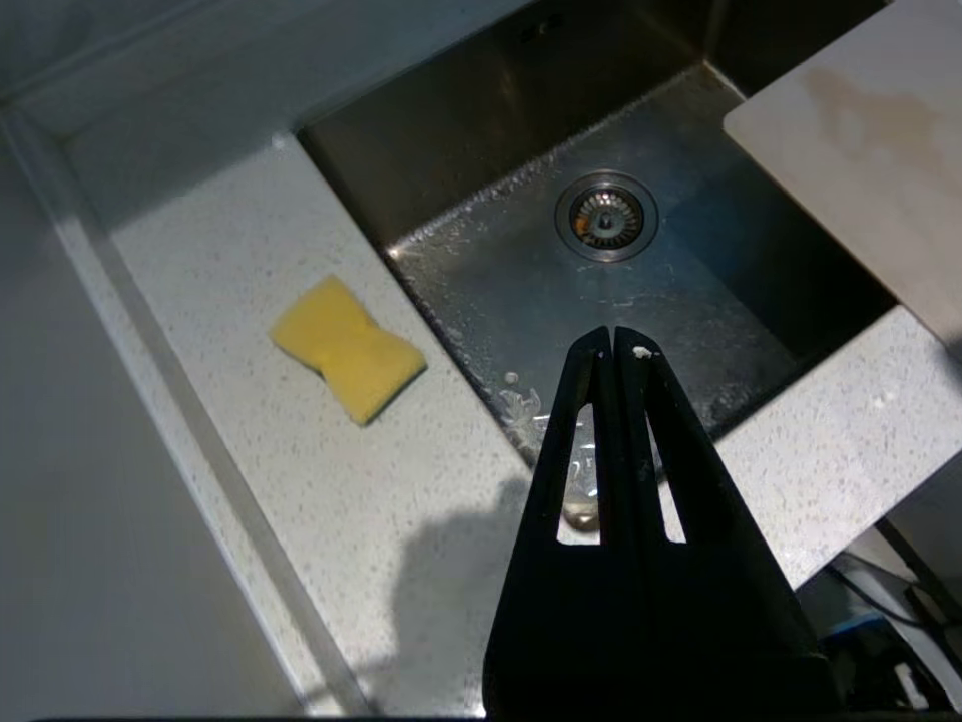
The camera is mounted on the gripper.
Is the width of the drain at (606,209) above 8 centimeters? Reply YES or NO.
YES
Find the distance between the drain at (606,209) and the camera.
73.7 centimeters
